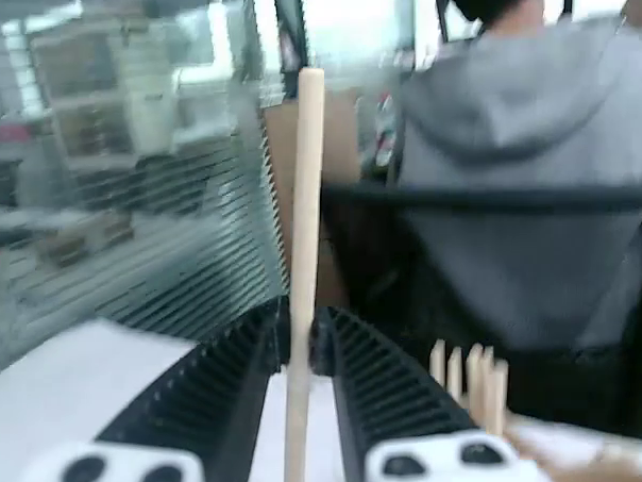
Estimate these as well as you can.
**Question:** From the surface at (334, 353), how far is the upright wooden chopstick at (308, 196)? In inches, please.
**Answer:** 1.7

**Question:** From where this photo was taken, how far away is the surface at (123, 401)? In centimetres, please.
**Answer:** 55.2

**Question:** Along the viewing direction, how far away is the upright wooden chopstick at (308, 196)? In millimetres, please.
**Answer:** 131

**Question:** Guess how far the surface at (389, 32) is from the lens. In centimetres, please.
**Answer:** 189.2

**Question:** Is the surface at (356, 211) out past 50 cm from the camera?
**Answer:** Yes.

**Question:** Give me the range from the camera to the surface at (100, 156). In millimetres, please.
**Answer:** 798

